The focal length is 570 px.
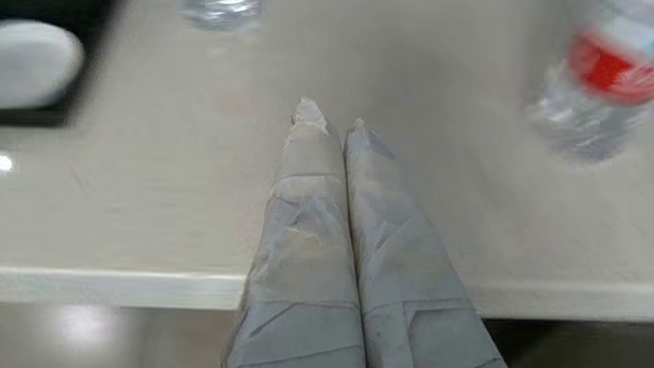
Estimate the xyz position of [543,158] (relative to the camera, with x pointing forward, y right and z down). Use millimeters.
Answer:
(389, 144, -17)

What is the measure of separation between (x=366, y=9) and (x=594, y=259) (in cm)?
26.0

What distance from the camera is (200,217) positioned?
0.339m

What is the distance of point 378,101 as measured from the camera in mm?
406

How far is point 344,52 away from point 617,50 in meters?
0.186

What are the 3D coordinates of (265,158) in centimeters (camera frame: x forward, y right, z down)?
(36.8, -4.1, -1.7)

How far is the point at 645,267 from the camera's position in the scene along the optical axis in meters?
0.344

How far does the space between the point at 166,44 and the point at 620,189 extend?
33.8cm

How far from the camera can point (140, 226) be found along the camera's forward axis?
333 millimetres

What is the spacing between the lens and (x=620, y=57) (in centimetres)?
33.0

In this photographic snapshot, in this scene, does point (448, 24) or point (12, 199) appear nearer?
point (12, 199)

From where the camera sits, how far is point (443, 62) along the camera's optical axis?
43.8 centimetres

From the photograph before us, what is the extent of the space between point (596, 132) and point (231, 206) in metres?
0.236

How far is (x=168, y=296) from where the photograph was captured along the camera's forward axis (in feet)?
1.068

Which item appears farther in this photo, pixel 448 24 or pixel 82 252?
pixel 448 24

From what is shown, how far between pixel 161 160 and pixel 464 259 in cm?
19.7

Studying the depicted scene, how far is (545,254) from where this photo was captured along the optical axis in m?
0.343

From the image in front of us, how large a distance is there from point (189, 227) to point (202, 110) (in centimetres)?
9.5

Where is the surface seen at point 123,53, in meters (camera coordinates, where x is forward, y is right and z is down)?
(0.427, -0.157, -0.100)

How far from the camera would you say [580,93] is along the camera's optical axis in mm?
361
